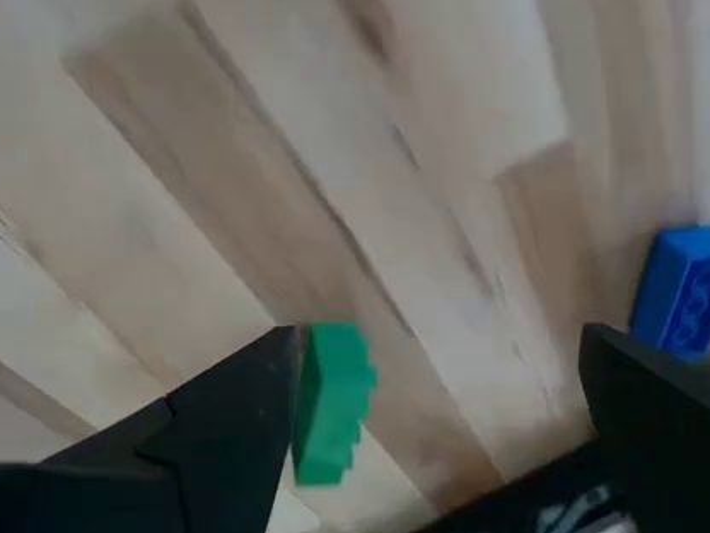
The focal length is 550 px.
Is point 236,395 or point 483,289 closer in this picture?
point 236,395

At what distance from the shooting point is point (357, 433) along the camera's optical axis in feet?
0.736

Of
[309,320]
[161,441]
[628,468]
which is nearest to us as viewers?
[161,441]

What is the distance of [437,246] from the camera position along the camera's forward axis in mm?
220

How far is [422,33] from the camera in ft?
0.560

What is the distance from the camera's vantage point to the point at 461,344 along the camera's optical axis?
25.6 centimetres

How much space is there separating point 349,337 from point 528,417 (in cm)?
13.6

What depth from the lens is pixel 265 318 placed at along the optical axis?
0.223 m

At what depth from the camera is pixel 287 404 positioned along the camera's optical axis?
0.325 ft

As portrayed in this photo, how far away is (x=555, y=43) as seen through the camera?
181 millimetres

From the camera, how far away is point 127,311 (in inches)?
8.18

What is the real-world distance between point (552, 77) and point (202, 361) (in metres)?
0.172

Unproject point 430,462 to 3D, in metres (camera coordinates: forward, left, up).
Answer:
(0.305, -0.042, -0.108)

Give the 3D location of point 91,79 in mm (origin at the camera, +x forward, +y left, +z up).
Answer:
(160, 75, 53)

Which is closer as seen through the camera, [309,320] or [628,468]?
[628,468]

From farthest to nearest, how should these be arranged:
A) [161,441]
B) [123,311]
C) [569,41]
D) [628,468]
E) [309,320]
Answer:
[309,320] → [123,311] → [569,41] → [628,468] → [161,441]

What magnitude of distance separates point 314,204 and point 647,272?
16.1cm

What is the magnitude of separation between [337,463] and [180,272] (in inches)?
3.95

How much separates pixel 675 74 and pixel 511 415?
0.610ft

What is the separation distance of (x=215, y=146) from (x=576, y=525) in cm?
29.1

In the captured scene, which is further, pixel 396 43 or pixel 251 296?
pixel 251 296

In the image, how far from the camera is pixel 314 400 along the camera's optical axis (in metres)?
0.212

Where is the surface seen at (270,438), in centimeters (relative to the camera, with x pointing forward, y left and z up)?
(9.0, 1.3, -2.7)
